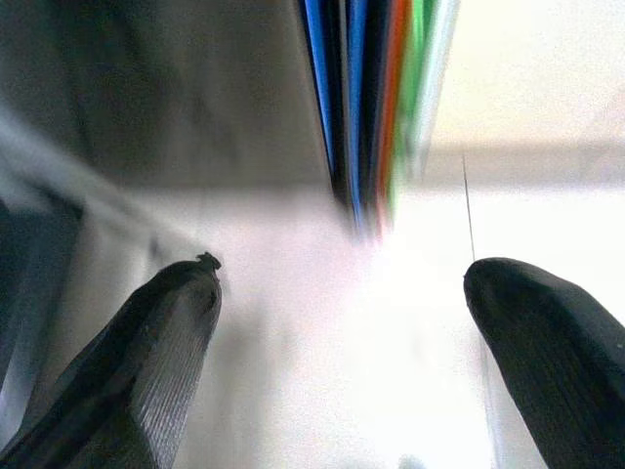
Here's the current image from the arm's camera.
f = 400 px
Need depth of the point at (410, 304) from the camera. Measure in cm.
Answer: Estimated at 78.7 cm.
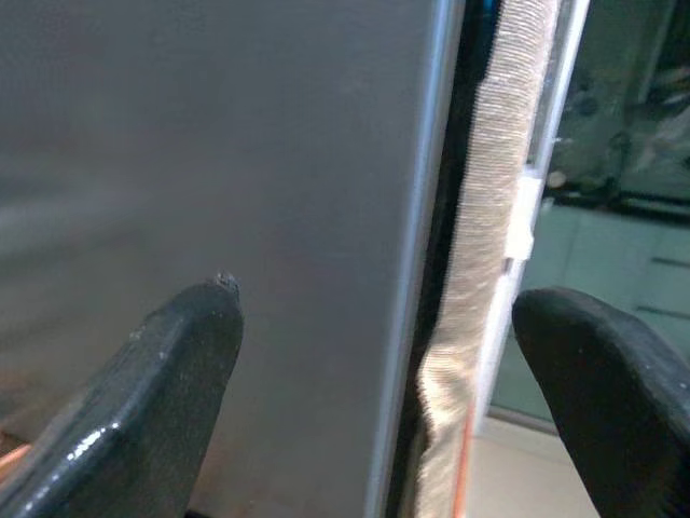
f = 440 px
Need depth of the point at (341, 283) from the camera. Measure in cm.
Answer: Estimated at 20.9 cm.
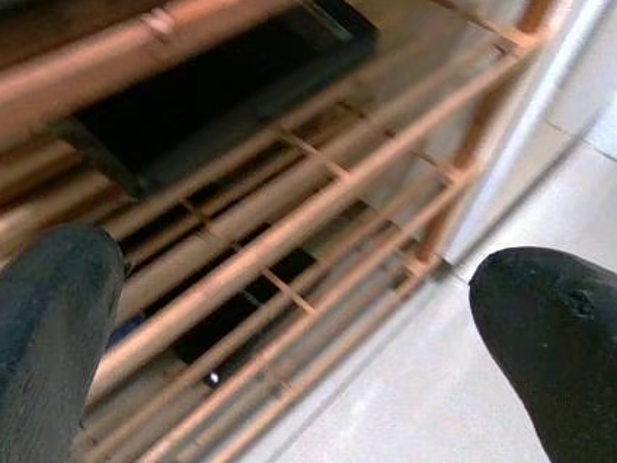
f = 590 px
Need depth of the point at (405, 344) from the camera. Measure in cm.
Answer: Estimated at 89.0 cm.
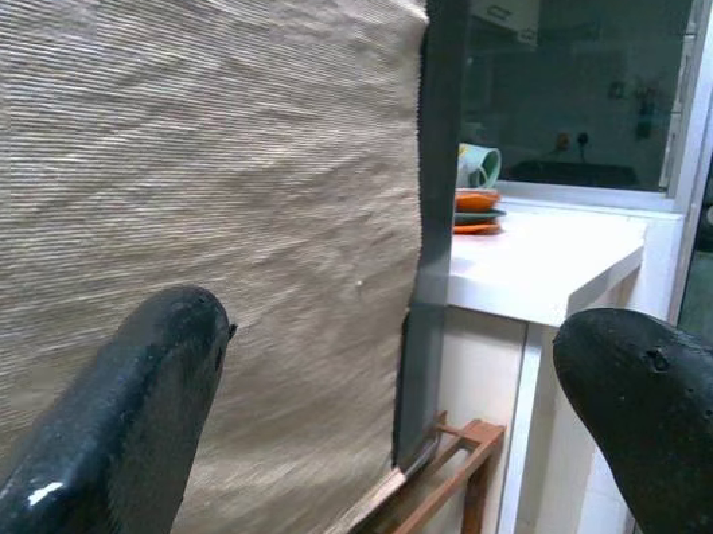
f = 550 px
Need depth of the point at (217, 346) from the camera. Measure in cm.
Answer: Estimated at 9.5 cm.
